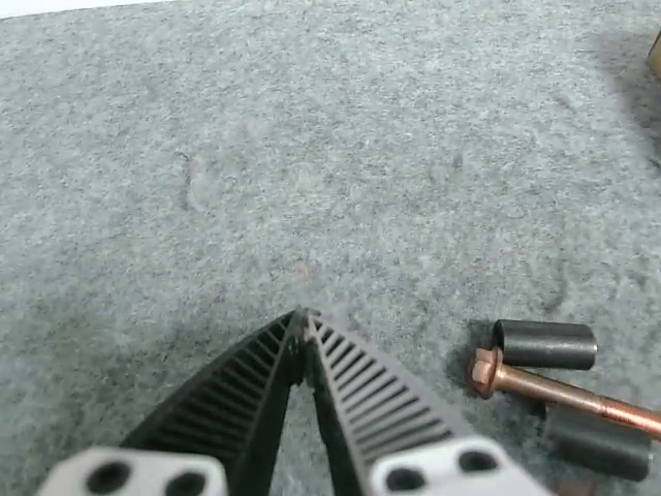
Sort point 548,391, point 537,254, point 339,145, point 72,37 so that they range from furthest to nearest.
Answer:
point 72,37, point 339,145, point 537,254, point 548,391

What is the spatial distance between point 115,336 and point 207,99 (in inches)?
6.40

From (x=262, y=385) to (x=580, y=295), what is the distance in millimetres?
156

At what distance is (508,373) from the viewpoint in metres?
0.17

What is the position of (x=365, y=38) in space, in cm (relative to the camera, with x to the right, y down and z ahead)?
(2.4, -14.4, 32.0)

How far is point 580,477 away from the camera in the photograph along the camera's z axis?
0.16 m

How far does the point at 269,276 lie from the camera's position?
0.22 metres

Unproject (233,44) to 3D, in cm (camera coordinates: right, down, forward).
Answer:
(-6.8, -14.4, 33.0)

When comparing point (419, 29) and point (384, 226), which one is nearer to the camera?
point (384, 226)

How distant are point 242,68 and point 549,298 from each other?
23.8 cm

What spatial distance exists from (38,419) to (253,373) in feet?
0.46

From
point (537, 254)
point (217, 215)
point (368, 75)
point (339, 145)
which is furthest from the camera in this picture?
point (368, 75)

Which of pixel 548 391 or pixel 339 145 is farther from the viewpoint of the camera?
pixel 339 145

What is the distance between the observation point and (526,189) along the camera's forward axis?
0.768 ft

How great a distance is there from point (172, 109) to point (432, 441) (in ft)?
0.90

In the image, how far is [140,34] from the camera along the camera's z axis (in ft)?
1.14

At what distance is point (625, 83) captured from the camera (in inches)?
10.72

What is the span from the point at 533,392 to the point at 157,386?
14.7 centimetres

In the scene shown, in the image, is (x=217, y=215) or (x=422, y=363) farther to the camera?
(x=217, y=215)

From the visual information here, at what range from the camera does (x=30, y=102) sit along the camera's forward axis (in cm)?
31.5

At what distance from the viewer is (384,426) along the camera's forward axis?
85 millimetres

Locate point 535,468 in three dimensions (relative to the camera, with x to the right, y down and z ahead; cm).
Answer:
(7.2, 7.7, 16.3)

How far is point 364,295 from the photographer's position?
20.8cm
